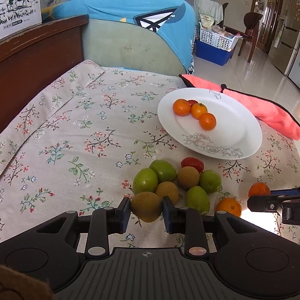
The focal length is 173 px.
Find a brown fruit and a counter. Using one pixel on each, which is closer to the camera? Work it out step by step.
Brown fruit: at (146, 206), depth ≈ 13.7 cm
Counter: at (59, 129), depth ≈ 27.0 cm
Depths: 13.7 < 27.0
Closer: brown fruit
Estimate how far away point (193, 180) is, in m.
0.197
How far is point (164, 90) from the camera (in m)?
0.377
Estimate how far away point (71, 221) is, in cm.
8.4
